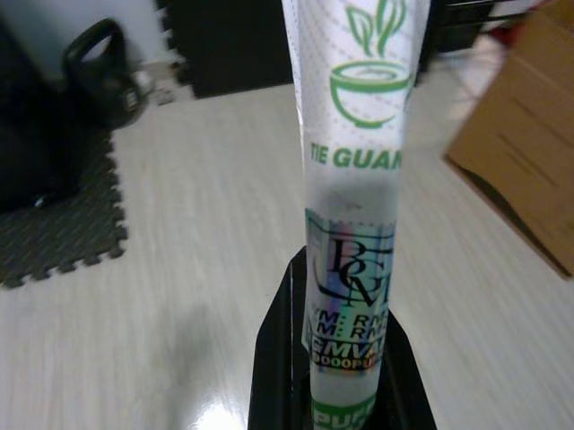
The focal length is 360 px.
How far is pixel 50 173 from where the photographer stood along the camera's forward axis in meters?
0.809

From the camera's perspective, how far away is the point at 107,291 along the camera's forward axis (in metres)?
0.759

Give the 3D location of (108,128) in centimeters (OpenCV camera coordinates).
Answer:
(-48.0, -22.0, 95.7)

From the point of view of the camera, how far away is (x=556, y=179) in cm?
71.4

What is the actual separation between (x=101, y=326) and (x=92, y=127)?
52.2 cm

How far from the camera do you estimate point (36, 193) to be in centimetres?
82.7

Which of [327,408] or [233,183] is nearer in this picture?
[327,408]

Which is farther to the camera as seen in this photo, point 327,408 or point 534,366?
point 534,366

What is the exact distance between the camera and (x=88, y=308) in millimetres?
739

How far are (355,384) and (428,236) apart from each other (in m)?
0.845

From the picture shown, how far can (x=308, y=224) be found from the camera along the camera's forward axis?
6.0 cm

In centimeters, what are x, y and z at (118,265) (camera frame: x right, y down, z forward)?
(-37.1, 11.8, 78.8)

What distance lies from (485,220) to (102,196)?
36.09 inches

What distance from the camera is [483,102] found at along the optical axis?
2.581 feet

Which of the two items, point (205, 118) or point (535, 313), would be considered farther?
point (205, 118)

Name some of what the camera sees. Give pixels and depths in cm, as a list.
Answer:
- white tube (352, 179): 5.3 cm

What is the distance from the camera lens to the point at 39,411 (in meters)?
0.645

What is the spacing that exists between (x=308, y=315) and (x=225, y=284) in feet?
2.416
